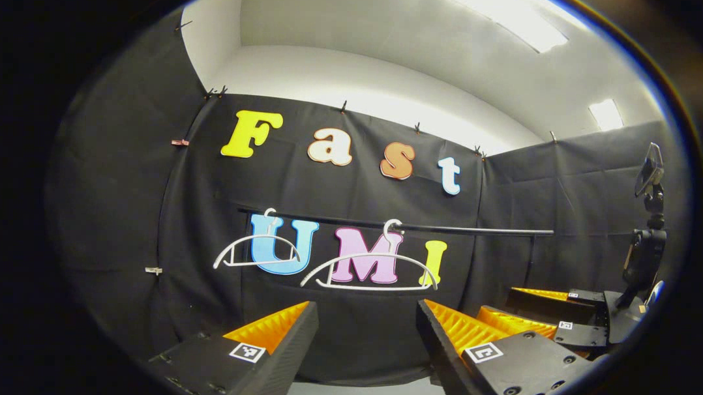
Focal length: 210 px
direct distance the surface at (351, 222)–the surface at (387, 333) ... 809 mm
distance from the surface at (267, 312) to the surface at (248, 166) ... 823 mm
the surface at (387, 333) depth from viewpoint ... 844 mm
